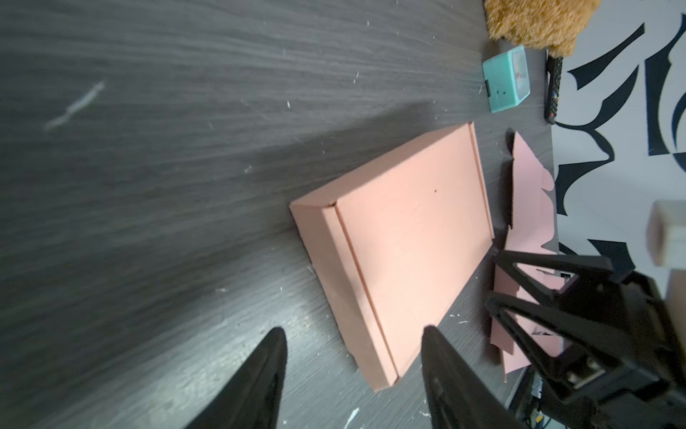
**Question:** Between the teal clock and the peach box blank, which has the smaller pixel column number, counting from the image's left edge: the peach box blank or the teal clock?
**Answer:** the peach box blank

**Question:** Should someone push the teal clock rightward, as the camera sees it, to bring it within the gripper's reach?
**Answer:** no

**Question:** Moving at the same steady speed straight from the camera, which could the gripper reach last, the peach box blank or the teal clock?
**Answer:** the teal clock

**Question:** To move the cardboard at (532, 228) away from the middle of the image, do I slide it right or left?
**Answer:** right

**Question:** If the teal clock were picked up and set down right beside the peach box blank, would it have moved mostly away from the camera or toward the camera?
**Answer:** toward the camera

